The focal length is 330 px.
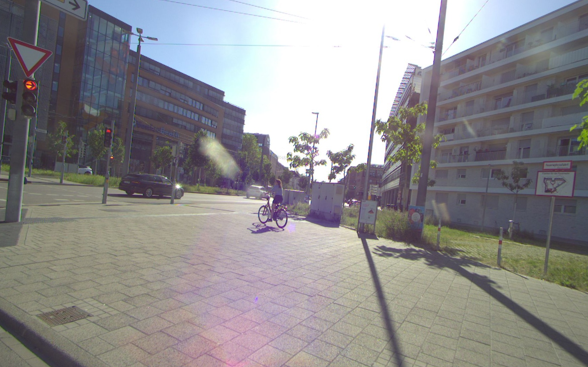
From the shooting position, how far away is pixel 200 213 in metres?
13.9

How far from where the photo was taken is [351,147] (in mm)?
31238

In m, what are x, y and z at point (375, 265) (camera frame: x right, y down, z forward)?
(1.68, 1.64, 6.75)

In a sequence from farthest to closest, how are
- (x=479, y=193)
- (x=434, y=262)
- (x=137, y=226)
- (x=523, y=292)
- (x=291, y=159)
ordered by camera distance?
(x=479, y=193) → (x=291, y=159) → (x=137, y=226) → (x=434, y=262) → (x=523, y=292)

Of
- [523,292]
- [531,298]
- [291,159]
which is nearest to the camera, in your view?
[531,298]

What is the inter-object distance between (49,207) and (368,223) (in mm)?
11370

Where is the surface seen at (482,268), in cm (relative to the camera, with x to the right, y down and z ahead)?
(444, 194, 770)

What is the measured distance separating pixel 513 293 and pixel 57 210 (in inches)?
483

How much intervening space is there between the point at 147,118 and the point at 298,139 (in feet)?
203

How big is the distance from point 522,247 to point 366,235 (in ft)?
27.6

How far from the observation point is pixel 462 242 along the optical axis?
13912mm

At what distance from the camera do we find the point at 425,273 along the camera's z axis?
6538mm

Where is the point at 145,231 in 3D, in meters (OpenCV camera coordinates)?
(-3.69, 1.15, 8.11)

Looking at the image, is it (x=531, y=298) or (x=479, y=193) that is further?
(x=479, y=193)

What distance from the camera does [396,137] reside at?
1479 cm

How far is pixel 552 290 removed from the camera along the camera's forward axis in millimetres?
6175

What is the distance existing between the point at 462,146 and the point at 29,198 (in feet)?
141

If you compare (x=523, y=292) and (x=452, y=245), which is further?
(x=452, y=245)

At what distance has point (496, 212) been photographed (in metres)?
36.7

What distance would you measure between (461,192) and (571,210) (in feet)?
40.1

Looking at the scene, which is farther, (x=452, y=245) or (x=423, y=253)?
(x=452, y=245)

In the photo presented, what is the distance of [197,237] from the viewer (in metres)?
7.91

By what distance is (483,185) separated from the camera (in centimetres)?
3815
